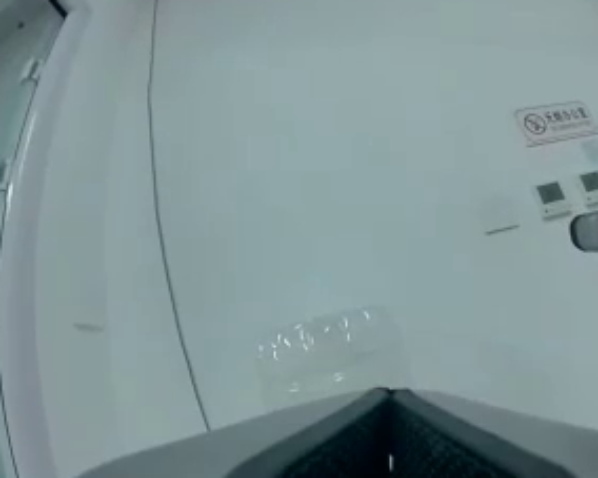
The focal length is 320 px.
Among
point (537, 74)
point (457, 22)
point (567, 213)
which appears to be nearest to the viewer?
point (567, 213)

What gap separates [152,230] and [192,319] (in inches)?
9.79

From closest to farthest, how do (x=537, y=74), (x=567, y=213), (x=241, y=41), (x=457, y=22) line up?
(x=567, y=213), (x=537, y=74), (x=457, y=22), (x=241, y=41)

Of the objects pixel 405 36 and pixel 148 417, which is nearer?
pixel 148 417

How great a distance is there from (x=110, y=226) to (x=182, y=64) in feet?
1.741

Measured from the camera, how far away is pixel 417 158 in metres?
0.692

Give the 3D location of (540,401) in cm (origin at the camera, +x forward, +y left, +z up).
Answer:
(50.6, -49.3, -35.7)

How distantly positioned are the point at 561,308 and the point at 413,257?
14.14 inches

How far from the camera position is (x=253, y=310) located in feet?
2.293

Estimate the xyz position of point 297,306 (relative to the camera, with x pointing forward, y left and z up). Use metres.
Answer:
(0.678, 0.004, -0.144)

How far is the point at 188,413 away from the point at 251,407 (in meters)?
0.155

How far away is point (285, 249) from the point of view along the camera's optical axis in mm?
714

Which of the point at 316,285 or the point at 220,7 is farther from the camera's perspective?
the point at 220,7

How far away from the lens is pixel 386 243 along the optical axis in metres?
0.666

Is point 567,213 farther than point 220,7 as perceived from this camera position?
No

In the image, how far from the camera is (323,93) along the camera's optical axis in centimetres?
79.2

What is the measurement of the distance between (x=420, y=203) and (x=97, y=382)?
86.5 cm

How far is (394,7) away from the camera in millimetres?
823

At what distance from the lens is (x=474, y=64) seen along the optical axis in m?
0.717

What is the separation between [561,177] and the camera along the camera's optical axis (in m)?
0.595

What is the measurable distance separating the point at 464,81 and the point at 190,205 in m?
0.777

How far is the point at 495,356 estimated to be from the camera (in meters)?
0.555

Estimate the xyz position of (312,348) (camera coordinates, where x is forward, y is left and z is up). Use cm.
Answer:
(65.1, -2.3, -22.9)
